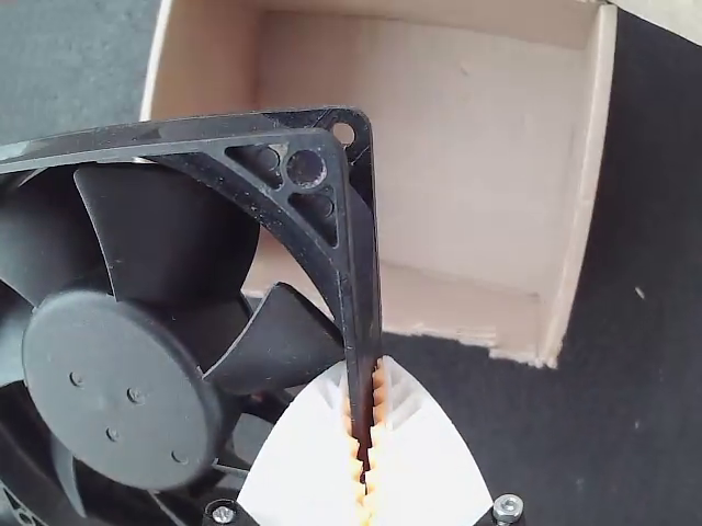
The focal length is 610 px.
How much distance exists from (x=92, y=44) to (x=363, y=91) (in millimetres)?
199

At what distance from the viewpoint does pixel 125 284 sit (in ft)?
0.434

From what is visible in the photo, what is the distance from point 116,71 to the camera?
0.337 meters

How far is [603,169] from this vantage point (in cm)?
26.2

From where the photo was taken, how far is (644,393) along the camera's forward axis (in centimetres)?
27.0

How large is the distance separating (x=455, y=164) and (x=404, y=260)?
0.054m

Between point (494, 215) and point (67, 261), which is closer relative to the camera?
point (67, 261)

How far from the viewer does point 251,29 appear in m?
0.296

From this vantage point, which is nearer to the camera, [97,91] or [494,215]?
[494,215]

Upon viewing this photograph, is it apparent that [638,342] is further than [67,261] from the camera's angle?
Yes

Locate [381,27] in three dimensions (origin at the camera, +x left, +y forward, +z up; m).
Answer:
(-0.011, 0.284, 0.126)

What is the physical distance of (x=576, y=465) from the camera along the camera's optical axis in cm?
28.7

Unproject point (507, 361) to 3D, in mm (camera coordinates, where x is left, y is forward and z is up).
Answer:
(-73, 291, -42)

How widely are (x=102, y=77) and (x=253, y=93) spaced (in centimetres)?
11.9

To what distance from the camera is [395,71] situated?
28.5cm

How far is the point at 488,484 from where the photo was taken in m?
0.305

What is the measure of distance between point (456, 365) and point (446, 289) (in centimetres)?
4.4

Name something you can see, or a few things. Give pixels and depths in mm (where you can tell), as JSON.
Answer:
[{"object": "open cardboard box", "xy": [576, 196], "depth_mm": 189}, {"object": "cooling fan", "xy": [163, 329]}]
